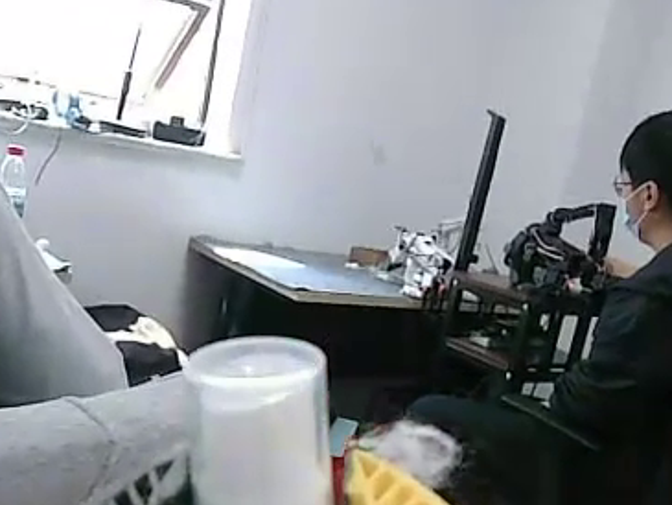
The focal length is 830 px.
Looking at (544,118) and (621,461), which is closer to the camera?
(621,461)

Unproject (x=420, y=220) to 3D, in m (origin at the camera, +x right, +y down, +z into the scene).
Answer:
(0.315, -0.119, 3.137)

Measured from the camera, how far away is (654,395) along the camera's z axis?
1.375 metres

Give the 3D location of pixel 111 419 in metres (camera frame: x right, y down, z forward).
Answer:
(-0.136, 0.101, 0.493)

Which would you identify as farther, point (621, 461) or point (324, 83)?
point (324, 83)

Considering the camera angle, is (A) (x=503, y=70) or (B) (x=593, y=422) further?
(A) (x=503, y=70)

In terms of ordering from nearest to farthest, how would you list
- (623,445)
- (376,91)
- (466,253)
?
(623,445) → (466,253) → (376,91)

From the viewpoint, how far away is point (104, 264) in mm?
2565

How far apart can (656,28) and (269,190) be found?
4.482 feet

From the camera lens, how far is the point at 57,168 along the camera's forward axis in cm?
246.2

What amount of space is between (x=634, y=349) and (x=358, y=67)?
5.792 feet

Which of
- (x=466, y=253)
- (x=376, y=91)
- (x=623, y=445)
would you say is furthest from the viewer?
(x=376, y=91)

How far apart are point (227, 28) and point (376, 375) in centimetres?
119.8

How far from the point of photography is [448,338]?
2032 millimetres

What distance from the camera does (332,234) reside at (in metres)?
2.966

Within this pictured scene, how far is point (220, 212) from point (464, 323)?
1.046 metres

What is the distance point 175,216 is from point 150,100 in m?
0.371

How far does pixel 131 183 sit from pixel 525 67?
153.2 centimetres

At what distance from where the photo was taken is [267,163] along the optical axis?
279.6 centimetres

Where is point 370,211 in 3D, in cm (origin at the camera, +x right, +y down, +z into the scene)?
(12.6, -14.9, 303.2)

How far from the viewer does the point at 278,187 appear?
2.832m

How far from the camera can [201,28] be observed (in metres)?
2.671

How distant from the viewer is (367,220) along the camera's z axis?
3.029m
